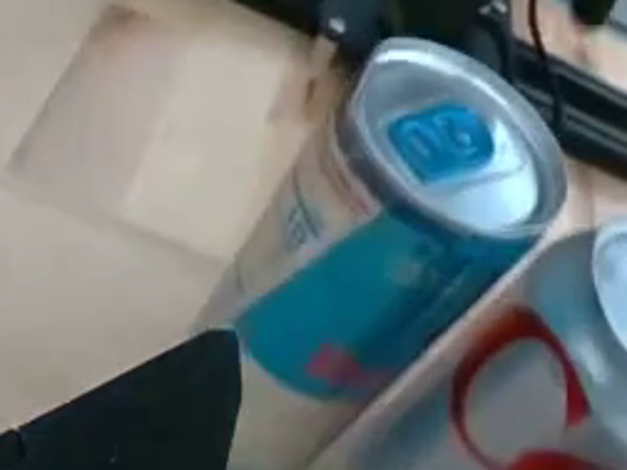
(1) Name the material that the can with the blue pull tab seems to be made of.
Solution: Shiny metal, likely aluminum
(2) does the camera sit more than 39 cm from point column 267, row 451
(yes/no)
Solution: No
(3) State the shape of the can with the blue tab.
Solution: It is a cylinder with a round, rimmed top.
(4) Farther one, point column 284, row 128 or point column 245, row 423?
Solution: point column 284, row 128
(5) Tell me the distance from the camera to point column 140, row 58. (Unit: cm) Roughly is fine. Just the number.
Solution: 40
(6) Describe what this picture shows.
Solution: A blurry close-up shows a can with a blue tab beside a silver can with red markings on a light wooden-looking surface, with a black gripper finger at the lower left and dark equipment at the top.
(7) How far is the blue can at column 396, row 227 from where the picture was taken? (Unit: cm) Roughly is fine. Just the number.
Solution: 15
